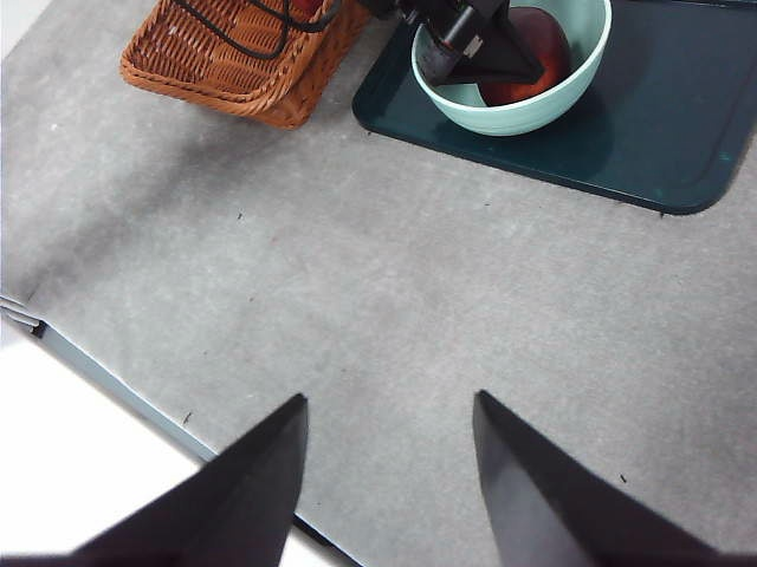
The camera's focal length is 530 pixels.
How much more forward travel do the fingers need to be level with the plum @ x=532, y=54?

23.9 cm.

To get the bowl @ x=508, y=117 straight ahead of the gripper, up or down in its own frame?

It's up in the gripper's frame.

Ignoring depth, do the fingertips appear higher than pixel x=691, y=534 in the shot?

Yes.

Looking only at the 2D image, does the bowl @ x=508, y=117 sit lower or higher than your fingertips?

In the 2D image, the bowl @ x=508, y=117 appears higher than the fingertips.

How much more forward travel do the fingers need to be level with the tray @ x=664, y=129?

23.2 cm.

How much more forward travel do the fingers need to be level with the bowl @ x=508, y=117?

22.2 cm.

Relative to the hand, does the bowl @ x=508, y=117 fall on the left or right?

I'd say right.

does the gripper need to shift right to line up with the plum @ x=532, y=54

Yes

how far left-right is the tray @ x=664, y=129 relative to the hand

Looks like 16.7 cm to the right.

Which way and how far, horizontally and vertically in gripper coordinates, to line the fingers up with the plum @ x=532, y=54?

It's 8.5 cm to the right and 8.3 cm up in the gripper's frame.

